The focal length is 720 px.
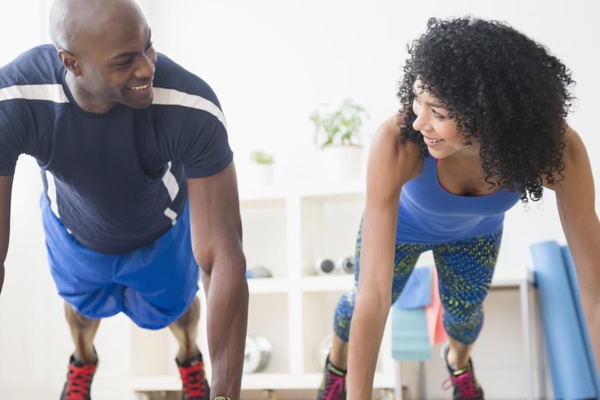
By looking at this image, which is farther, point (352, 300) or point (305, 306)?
point (305, 306)

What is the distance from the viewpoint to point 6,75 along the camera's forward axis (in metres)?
1.58

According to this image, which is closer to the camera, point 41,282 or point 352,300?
point 352,300

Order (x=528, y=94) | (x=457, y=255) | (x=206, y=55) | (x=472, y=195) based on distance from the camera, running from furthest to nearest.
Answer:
(x=206, y=55), (x=457, y=255), (x=472, y=195), (x=528, y=94)

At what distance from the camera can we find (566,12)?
390 centimetres

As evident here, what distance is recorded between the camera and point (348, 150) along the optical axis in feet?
12.6

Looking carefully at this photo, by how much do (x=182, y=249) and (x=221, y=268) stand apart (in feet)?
2.22

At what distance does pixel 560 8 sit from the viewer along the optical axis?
3907 mm

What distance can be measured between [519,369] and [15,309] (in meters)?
2.63

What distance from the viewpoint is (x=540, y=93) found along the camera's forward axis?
150 cm

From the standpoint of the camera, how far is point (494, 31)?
154 cm

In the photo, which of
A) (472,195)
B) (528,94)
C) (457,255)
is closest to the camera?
(528,94)

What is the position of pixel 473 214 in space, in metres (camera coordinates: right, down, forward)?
(0.46, 0.04, 1.93)

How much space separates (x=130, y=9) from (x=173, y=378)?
8.69ft

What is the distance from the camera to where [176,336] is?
265 cm

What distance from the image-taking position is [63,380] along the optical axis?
398 cm

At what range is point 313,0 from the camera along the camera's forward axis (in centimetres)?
437

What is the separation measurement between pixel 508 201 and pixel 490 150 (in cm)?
43

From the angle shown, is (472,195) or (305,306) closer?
(472,195)

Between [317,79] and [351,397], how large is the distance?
3013mm

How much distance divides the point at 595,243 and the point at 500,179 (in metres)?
0.28

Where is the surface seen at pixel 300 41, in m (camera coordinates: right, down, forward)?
(0.00, -0.95, 4.36)

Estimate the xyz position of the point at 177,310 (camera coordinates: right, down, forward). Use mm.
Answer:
(-412, 370, 2387)
